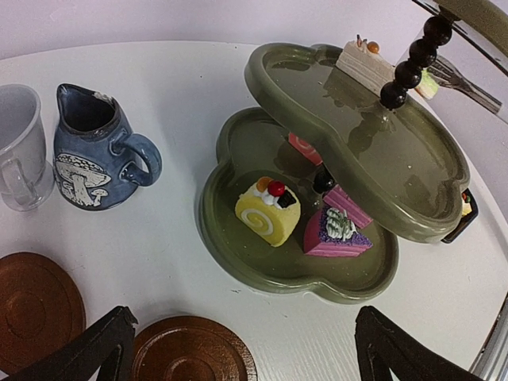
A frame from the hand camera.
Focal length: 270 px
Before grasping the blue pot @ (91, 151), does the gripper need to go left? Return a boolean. True
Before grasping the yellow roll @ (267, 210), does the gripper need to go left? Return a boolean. False
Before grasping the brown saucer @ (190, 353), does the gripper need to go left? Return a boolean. True
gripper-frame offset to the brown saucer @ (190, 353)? 0.044 m left, 0.112 m down, 0.048 m forward
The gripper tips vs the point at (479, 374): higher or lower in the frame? Higher
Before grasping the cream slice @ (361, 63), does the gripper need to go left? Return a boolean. False
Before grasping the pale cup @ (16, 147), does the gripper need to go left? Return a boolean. True
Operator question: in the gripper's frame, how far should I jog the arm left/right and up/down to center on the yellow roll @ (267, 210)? 0.018 m right, 0.034 m down
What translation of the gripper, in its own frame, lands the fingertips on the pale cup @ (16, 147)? 0.164 m left, 0.051 m up, 0.079 m forward
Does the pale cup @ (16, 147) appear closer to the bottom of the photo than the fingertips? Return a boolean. False
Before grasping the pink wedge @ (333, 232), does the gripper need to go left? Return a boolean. False
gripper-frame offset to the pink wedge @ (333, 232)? 0.085 m right, 0.064 m down, 0.150 m forward
